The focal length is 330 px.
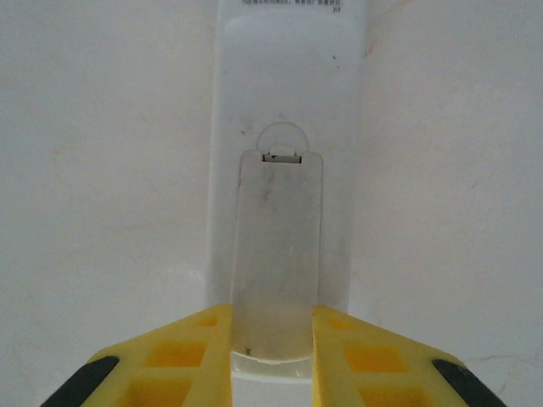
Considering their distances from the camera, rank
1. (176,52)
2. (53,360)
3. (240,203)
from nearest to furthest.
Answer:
(240,203) → (176,52) → (53,360)

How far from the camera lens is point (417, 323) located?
0.160 meters

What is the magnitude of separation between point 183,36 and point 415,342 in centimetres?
13.4

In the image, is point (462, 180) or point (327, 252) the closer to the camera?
point (327, 252)

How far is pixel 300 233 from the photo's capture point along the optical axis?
0.317ft

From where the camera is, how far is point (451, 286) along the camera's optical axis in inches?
6.04

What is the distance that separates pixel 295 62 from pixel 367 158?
0.190 ft

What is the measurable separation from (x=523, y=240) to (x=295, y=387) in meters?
0.130

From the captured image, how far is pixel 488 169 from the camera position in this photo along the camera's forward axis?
139 mm

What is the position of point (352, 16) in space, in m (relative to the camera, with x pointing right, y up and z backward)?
(0.025, 0.057, -0.101)

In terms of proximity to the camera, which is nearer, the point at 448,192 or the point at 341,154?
the point at 341,154

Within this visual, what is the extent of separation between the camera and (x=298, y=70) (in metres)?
0.100

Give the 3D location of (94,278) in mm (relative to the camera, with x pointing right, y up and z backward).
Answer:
(-88, -38, -167)

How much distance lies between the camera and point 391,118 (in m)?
0.136

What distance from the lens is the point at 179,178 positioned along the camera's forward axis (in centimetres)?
15.0

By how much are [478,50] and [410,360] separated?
12.3 cm

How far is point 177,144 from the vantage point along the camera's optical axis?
14.6 cm
